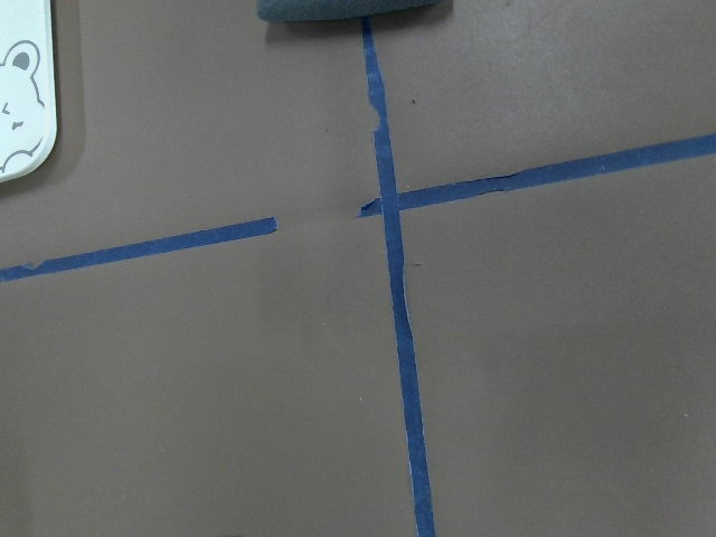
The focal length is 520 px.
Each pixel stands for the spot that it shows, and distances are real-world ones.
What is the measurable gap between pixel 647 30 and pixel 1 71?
447 millimetres

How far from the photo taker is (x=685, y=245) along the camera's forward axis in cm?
25.4

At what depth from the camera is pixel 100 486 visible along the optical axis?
1.106 feet

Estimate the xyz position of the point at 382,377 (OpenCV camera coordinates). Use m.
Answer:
(0.013, 0.062, 0.291)

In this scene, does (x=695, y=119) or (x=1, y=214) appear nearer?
(x=695, y=119)

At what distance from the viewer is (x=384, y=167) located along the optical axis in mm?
303

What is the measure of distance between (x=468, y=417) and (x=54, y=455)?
0.28 metres

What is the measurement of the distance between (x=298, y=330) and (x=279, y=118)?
13.4cm

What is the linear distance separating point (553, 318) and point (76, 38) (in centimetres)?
38.5

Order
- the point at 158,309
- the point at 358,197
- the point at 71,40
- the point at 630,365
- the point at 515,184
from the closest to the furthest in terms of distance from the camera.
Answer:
1. the point at 630,365
2. the point at 515,184
3. the point at 358,197
4. the point at 158,309
5. the point at 71,40

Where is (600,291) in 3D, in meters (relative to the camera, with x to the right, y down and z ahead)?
(0.122, 0.013, 0.263)

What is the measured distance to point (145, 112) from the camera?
35.7 centimetres

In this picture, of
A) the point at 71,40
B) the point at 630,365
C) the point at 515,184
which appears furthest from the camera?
the point at 71,40

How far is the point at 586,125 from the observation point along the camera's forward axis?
10.74 inches

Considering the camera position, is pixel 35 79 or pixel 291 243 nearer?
pixel 291 243

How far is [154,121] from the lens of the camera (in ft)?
1.16

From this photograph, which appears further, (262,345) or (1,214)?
(1,214)

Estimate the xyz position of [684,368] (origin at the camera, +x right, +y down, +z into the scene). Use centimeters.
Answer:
(15.6, 4.9, 24.8)

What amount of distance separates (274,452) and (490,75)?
250 millimetres

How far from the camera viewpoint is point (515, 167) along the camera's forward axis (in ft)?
0.92

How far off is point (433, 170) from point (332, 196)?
6.2 centimetres

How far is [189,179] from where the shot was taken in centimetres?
34.1

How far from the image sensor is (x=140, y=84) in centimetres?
36.1
